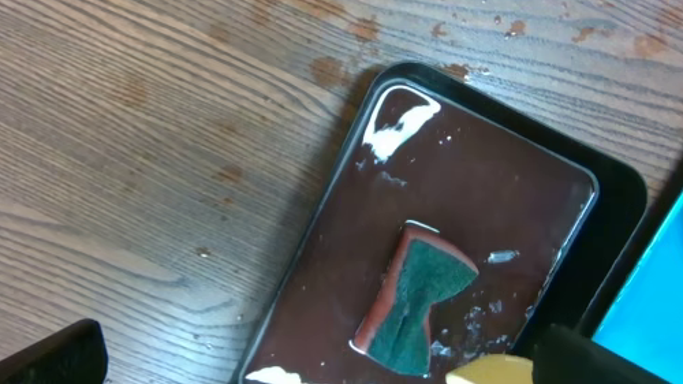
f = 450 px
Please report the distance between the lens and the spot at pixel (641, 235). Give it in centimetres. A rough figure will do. 32
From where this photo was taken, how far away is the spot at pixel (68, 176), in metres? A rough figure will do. 0.30
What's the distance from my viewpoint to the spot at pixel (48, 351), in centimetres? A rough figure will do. 7
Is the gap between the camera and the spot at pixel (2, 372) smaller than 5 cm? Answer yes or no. No
